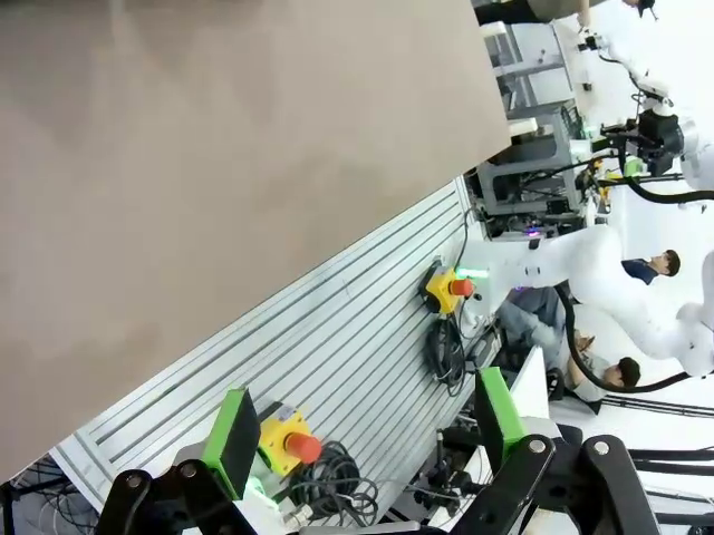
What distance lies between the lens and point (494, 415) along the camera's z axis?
0.371ft

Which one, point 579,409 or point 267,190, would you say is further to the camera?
point 579,409

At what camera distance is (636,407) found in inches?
92.80

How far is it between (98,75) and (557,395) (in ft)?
10.086

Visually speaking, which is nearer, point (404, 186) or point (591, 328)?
point (404, 186)

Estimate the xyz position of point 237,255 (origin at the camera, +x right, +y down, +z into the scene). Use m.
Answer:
(-0.123, -0.019, 0.393)

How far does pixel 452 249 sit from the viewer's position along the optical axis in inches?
38.78

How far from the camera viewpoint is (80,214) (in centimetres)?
27.4

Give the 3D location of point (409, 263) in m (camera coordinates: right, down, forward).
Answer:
(0.107, -0.023, 0.858)

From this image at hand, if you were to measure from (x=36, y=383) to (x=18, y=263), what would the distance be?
96 millimetres

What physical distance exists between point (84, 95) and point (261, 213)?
22.0 cm

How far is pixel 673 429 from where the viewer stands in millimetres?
2057

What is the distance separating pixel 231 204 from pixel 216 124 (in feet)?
0.276

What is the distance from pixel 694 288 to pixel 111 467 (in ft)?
11.897

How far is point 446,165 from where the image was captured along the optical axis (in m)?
0.710

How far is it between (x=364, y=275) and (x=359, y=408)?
0.824ft

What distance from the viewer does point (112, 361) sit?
11.57 inches

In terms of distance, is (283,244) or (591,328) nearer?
(283,244)

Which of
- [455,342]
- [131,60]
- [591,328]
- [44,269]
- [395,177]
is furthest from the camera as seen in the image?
[591,328]

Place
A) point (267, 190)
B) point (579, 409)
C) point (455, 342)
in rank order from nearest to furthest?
point (267, 190)
point (455, 342)
point (579, 409)

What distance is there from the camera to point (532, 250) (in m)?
0.868

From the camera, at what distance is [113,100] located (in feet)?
0.943

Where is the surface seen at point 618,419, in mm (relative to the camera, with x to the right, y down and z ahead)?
(1849, 1040, 2351)
